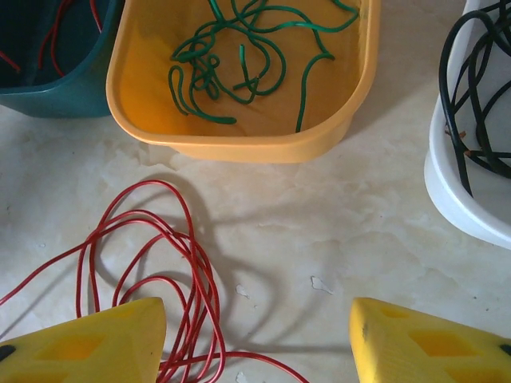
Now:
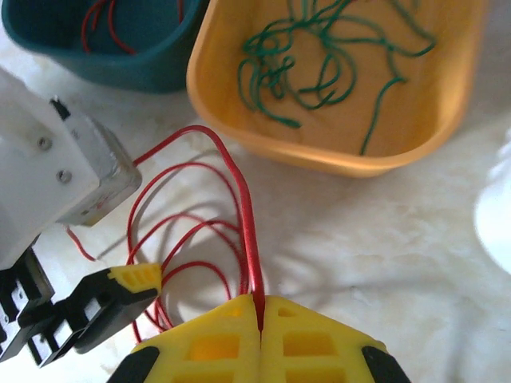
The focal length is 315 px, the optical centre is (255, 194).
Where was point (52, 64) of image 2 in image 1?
[4, 107]
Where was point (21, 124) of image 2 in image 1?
moved
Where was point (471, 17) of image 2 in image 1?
out of view
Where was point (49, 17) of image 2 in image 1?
out of view
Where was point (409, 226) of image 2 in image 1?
[362, 203]
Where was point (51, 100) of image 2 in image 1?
moved
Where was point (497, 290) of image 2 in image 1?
[462, 255]
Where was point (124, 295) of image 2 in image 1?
moved
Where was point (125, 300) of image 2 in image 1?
moved
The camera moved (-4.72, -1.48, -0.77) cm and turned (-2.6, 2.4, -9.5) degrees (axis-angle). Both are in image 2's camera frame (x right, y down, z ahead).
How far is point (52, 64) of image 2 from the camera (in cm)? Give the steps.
Match in image 1: (4, 107)
Lens distortion: small
With the camera's turn undone = (4, 107) rotated by (2.6, -2.4, 9.5) degrees = (-3, 44)
Shift in x = -3 - 52 = -55 px
Pixels from centre = -3 - 255 = -258 px
Depth = (focal length * move right - pixels from centre * move ahead) / shift = (315 * (-4.72) - (-258) * (-0.77)) / (-55) = (-1486.8 - 198.66) / (-55) = -1685.46 / (-55) = 30.6 cm
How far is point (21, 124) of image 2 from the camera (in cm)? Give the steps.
Match in image 1: it moved, so can't triangulate
Estimated depth ≈ 12.6 cm
